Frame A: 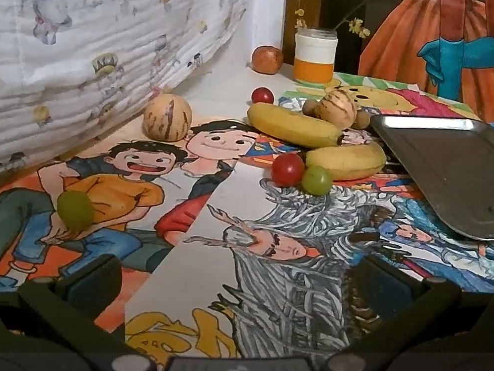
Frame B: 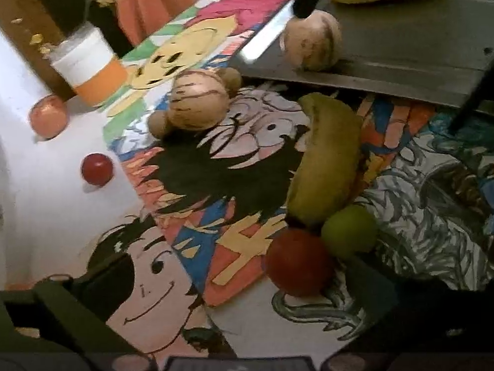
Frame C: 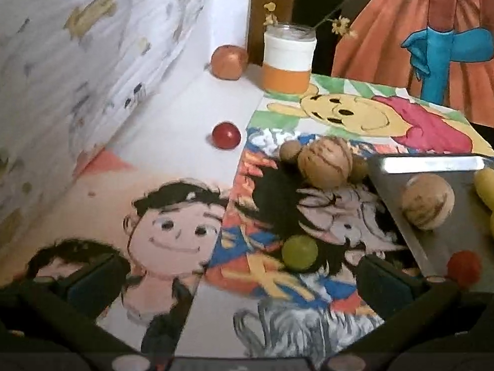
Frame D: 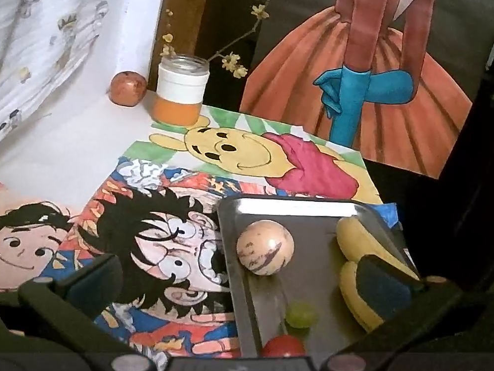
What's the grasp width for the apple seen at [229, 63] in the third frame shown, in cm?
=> roughly 6.2 centimeters
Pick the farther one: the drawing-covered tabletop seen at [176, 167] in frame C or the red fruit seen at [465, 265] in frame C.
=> the drawing-covered tabletop
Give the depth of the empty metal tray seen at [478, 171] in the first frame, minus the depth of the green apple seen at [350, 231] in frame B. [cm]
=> 21.4 centimeters
